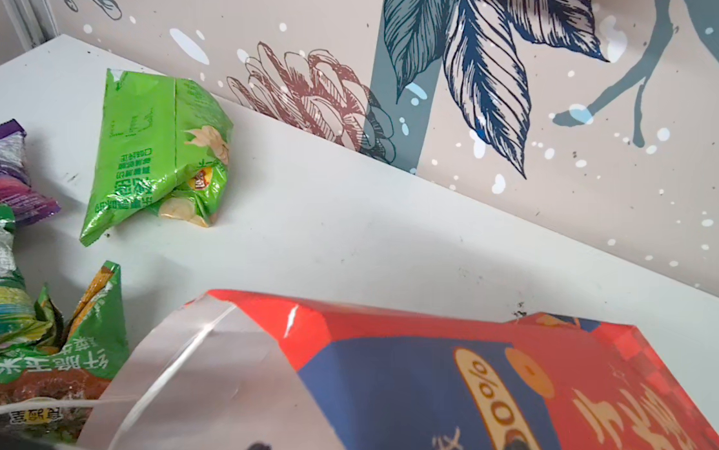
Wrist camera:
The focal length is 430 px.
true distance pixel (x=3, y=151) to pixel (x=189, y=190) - 20 cm
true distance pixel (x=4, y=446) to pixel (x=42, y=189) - 49 cm
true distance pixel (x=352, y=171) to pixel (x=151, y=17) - 36 cm
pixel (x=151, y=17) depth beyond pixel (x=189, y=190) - 16 cm
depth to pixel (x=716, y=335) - 48 cm
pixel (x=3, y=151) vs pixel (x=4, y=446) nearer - pixel (x=4, y=446)
